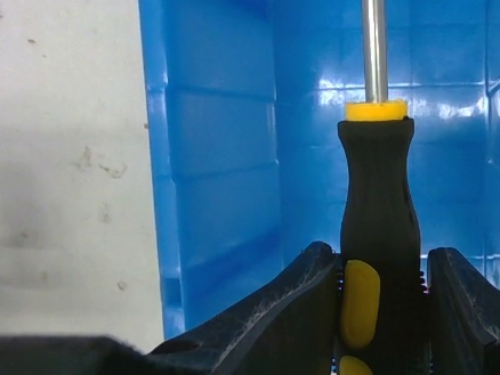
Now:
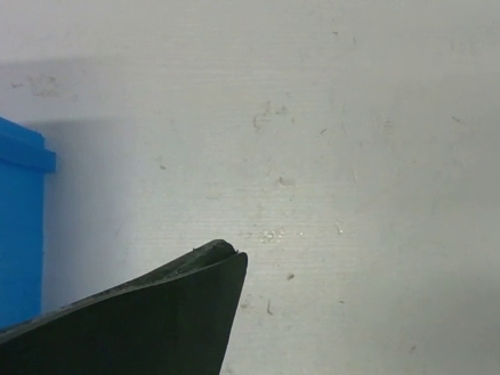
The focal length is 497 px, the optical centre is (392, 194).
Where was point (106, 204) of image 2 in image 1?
out of view
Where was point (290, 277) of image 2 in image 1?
out of view
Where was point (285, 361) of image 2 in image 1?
out of view
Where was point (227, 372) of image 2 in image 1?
out of view
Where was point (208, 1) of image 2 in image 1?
out of view
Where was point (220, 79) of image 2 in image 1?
out of view
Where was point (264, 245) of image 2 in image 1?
out of view
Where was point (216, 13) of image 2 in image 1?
out of view
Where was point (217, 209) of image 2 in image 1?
out of view
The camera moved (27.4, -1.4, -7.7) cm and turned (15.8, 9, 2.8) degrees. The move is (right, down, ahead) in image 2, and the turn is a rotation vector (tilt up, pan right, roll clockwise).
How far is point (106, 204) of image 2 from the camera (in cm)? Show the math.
In image 1: out of view, so can't triangulate
Depth by eye ≈ 37.9 cm
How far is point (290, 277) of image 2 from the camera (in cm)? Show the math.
In image 1: out of view, so can't triangulate
Depth by eye ≈ 37.6 cm
